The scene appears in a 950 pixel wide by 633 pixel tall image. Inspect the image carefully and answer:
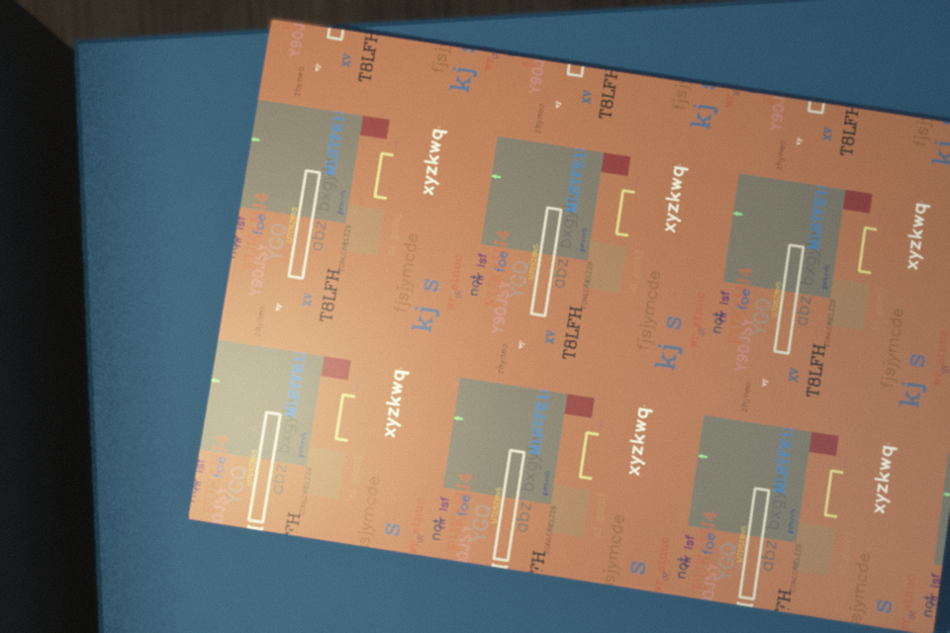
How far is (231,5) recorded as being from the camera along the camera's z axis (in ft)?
3.77

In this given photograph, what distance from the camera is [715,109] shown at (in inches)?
15.07

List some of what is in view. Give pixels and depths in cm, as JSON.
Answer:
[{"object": "book", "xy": [589, 328], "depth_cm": 37.9}]

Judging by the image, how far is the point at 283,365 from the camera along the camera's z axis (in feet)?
1.24

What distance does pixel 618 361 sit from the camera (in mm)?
379

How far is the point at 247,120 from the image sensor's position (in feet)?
1.30

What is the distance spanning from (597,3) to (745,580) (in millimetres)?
851

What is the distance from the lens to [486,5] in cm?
114.9

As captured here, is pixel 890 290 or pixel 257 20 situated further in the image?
pixel 257 20

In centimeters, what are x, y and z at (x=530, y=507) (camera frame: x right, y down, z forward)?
(1.6, 5.6, 37.6)

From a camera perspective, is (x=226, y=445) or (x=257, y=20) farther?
(x=257, y=20)

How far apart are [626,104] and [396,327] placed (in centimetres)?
9.5

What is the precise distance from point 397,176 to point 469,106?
0.098 ft

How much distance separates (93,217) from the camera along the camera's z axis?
394mm

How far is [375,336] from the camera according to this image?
379 millimetres

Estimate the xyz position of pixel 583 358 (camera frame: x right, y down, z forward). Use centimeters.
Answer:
(3.2, 1.2, 37.9)
